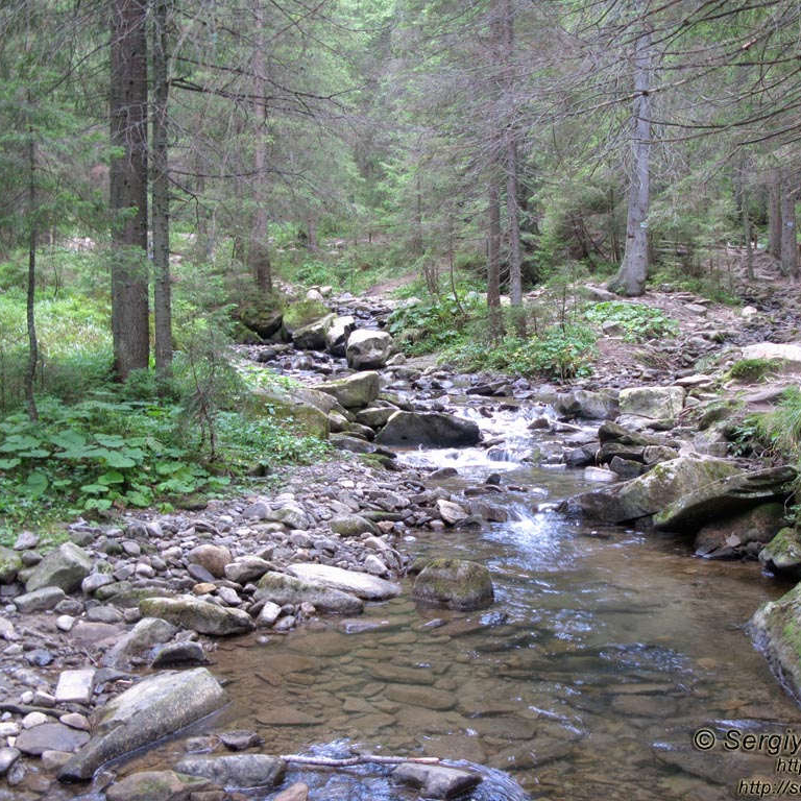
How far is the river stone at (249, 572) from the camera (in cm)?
600.0
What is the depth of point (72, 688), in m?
4.227
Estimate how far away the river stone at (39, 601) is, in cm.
507.4
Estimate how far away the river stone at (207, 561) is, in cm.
602.0
